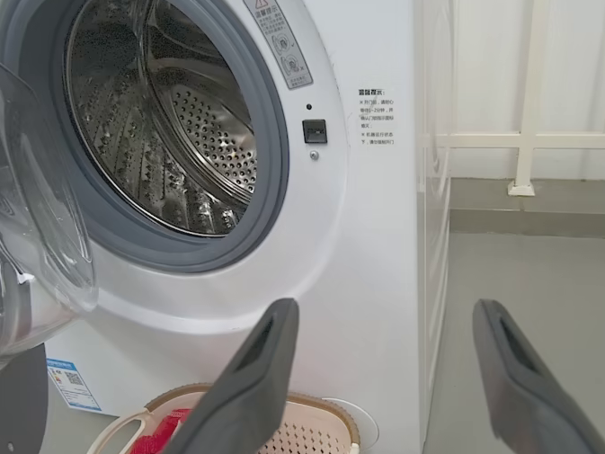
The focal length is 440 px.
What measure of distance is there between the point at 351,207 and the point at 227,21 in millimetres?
193

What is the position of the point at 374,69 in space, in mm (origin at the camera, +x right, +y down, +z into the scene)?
(59, -127, 369)

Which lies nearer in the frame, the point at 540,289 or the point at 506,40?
the point at 540,289

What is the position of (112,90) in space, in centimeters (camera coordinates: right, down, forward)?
(-31.0, -22.3, 81.4)

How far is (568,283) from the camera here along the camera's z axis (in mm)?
936

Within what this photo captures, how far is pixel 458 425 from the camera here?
62.8cm

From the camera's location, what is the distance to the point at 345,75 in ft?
1.243

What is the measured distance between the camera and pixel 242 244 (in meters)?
0.510

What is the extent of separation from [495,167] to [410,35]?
1114 millimetres

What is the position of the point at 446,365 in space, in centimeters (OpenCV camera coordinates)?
(25.7, 25.0, 74.9)

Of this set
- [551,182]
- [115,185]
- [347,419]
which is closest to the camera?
[347,419]

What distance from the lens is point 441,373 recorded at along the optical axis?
0.733 metres

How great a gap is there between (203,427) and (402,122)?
343mm

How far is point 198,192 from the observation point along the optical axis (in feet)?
2.820

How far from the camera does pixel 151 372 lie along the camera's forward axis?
649 millimetres

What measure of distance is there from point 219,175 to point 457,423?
622 millimetres

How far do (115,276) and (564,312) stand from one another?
0.824 m

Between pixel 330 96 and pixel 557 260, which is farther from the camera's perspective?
pixel 557 260

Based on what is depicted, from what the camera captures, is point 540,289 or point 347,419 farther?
point 540,289

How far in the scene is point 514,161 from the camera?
1.322 metres

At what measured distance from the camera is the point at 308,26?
15.13 inches

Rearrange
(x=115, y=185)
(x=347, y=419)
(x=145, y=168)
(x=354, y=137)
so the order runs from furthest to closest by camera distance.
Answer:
(x=145, y=168) → (x=115, y=185) → (x=347, y=419) → (x=354, y=137)

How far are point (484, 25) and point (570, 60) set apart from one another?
253 millimetres
